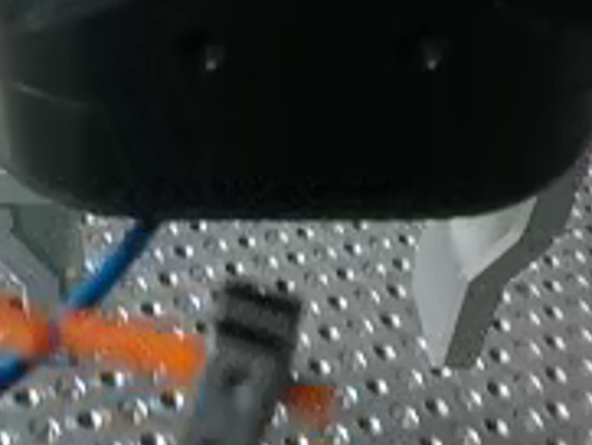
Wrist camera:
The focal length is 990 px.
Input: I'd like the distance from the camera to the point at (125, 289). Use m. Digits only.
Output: 0.340
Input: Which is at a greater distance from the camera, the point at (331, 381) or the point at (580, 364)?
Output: point at (580, 364)
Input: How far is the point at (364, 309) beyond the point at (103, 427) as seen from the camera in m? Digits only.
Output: 0.087
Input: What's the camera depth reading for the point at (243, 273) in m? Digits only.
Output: 0.367
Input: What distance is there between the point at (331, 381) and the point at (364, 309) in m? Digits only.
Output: 0.048
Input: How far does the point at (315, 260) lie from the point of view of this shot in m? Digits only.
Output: 0.389
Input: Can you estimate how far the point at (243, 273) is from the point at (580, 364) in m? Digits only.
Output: 0.127
